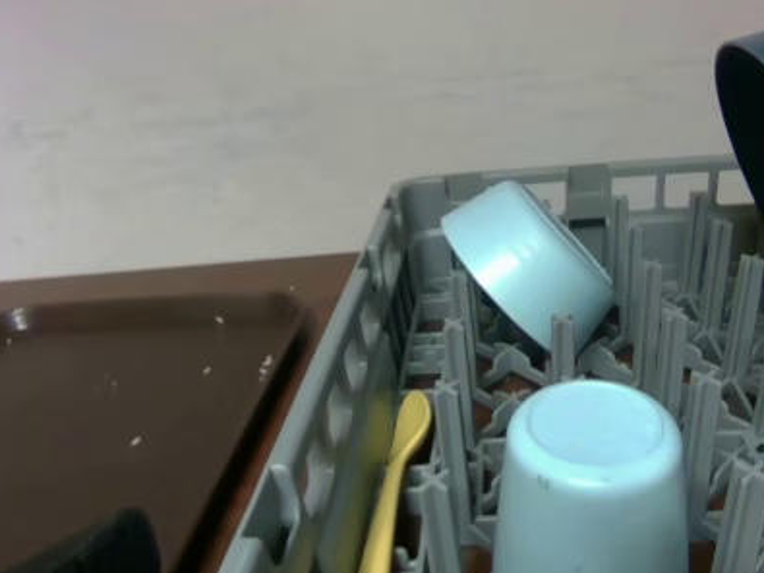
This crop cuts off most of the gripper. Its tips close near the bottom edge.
> Is the gap between the fingertips and the brown serving tray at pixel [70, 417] smaller than 900 mm? Answer in JSON.
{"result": true}
